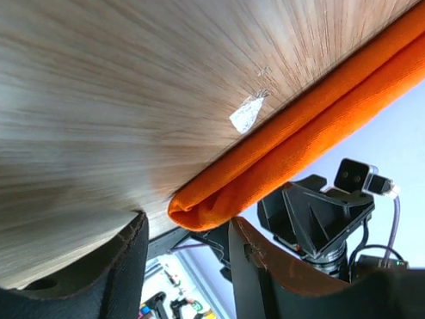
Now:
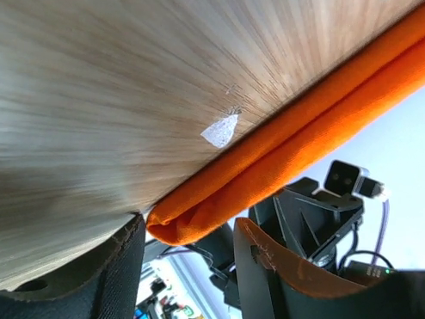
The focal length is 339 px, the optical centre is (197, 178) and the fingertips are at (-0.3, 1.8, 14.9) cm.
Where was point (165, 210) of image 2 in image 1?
[187, 196]
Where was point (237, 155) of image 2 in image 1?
[257, 141]
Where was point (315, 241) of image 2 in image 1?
[324, 235]
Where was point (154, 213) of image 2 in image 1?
[176, 200]
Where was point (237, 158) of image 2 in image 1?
[258, 144]
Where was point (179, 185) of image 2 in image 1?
[201, 171]
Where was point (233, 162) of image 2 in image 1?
[254, 148]
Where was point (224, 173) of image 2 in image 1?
[246, 158]
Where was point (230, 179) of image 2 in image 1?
[251, 164]
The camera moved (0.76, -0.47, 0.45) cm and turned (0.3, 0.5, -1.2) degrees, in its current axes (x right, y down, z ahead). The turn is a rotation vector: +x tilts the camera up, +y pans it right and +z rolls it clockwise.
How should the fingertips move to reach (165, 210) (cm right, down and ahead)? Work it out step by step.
Match in image 1: (187, 196)
Lens distortion: small
Corrected for the turn = (187, 196) rotated by (-0.3, -0.5, 1.2) degrees = (184, 198)
Disparity in x = 184 - 165 = 19 px
Pixels from centre = 184 - 197 = -13 px
Depth = (focal length * move right - pixels from centre * move ahead) / disparity = (339 * 0.76 - (-13) * 0.45) / 19 = (257.64 - (-5.85)) / 19 = 263.49 / 19 = 13.9 cm
Right of the camera = (x - centre x) * depth / focal length = (165 - 197) * 13.9 / 339 = -1.3 cm
Down from the camera = (y - centre y) * depth / focal length = (210 - 178) * 13.9 / 339 = 1.3 cm
From the fingertips = (right, down, depth) - fingertips = (-1.3, 1.3, 13.9) - (-0.3, 1.8, 14.9) = (-1.0, -0.5, -1.0) cm
Would the fingertips close on that exact spot? maybe
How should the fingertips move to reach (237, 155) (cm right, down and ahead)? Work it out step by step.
Match in image 1: (257, 141)
Lens distortion: small
Corrected for the turn = (257, 141) rotated by (-0.3, -0.5, 1.2) degrees = (255, 144)
Disparity in x = 255 - 237 = 18 px
Pixels from centre = 255 - 197 = 58 px
Depth = (focal length * move right - pixels from centre * move ahead) / disparity = (339 * 0.76 - 58 * 0.45) / 18 = (257.64 - 26.1) / 18 = 231.54 / 18 = 12.9 cm
Right of the camera = (x - centre x) * depth / focal length = (237 - 197) * 12.9 / 339 = 1.5 cm
Down from the camera = (y - centre y) * depth / focal length = (155 - 178) * 12.9 / 339 = -0.9 cm
From the fingertips = (right, down, depth) - fingertips = (1.5, -0.9, 12.9) - (-0.3, 1.8, 14.9) = (1.8, -2.7, -2.0) cm
Would the fingertips close on that exact spot? no
